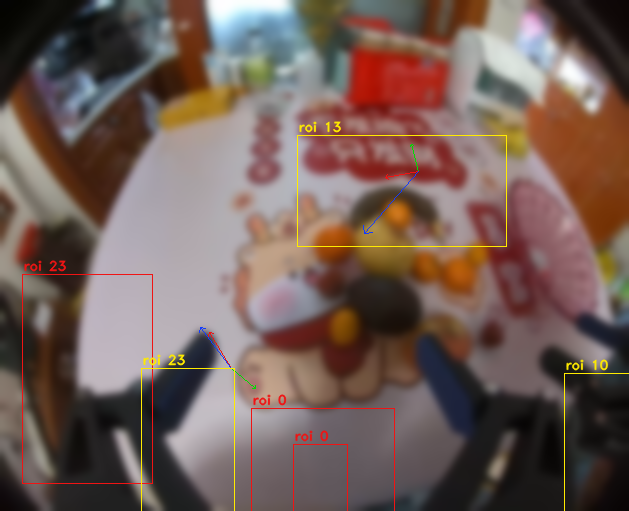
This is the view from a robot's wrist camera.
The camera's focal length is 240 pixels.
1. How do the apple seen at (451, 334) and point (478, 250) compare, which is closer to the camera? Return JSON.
{"value": "apple seen at (451, 334)"}
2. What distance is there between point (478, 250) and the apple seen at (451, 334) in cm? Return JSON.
{"value_cm": 14.4}
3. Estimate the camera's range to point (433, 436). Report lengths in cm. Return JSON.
{"value_cm": 19.4}
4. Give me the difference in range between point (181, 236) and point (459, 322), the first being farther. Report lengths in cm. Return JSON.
{"value_cm": 9.5}
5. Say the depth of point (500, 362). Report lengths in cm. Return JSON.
{"value_cm": 22.6}
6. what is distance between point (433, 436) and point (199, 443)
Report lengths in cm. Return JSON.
{"value_cm": 25.9}
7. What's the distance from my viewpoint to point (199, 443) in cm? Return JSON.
{"value_cm": 19.0}
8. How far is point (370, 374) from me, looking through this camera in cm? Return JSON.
{"value_cm": 23.1}
